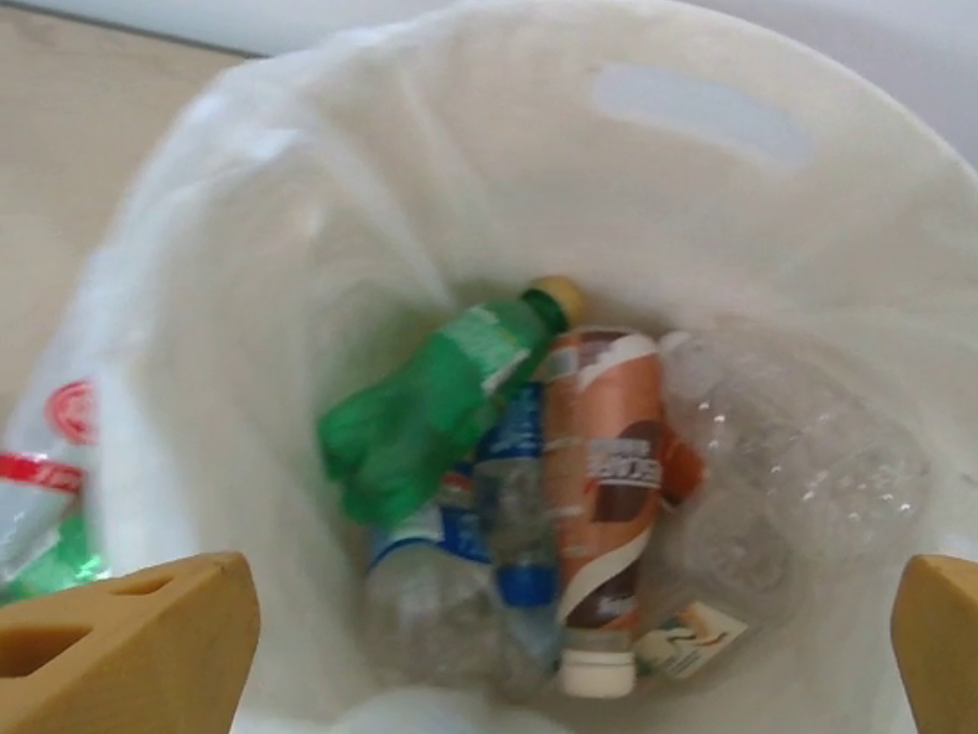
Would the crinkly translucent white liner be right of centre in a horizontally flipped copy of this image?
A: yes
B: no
A
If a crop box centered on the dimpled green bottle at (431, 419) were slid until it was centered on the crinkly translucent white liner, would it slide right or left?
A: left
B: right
A
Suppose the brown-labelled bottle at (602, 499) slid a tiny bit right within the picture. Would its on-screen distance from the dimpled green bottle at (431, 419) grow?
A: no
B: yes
B
